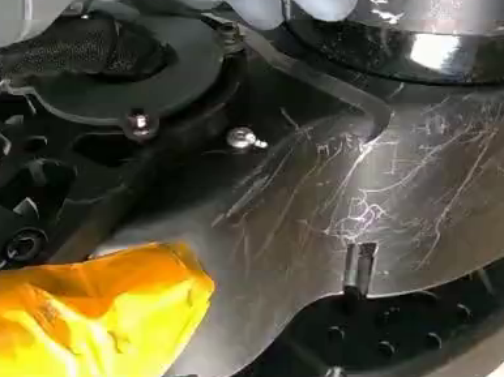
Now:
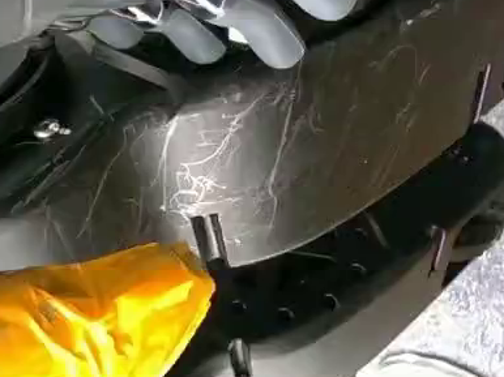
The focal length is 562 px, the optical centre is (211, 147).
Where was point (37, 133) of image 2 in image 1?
[232, 142]
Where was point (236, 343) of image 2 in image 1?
[334, 372]
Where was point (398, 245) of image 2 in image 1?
[503, 292]
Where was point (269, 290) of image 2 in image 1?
[369, 319]
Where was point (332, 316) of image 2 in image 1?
[436, 356]
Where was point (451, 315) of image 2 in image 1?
hidden
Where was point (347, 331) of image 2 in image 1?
[447, 373]
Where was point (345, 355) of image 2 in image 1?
out of view
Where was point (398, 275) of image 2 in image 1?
out of view
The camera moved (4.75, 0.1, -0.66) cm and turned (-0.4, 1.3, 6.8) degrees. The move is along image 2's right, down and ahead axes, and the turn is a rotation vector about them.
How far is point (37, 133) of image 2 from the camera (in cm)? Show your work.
Same point in image 1: (232, 142)
Lens distortion: small
Without the rotation = (232, 142) rotated by (0.4, -1.3, -6.8) degrees = (218, 136)
Shift in x = 218 - 37 = 181 px
Pixels from centre = 218 - 211 = 7 px
Depth = (focal length * move right - pixels from centre * move ahead) / shift = (562 * 4.75 - 7 * (-0.66)) / 181 = (2669.5 - (-4.62)) / 181 = 2674.12 / 181 = 14.8 cm
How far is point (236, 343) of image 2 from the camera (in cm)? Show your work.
Same point in image 1: (334, 372)
Lens distortion: small
Without the rotation = (334, 372) rotated by (0.4, -1.3, -6.8) degrees = (346, 351)
Shift in x = 346 - 236 = 110 px
Pixels from centre = 346 - 211 = 135 px
Depth = (focal length * move right - pixels from centre * move ahead) / shift = (562 * 4.75 - 135 * (-0.66)) / 110 = (2669.5 - (-89.1)) / 110 = 2758.6 / 110 = 25.1 cm
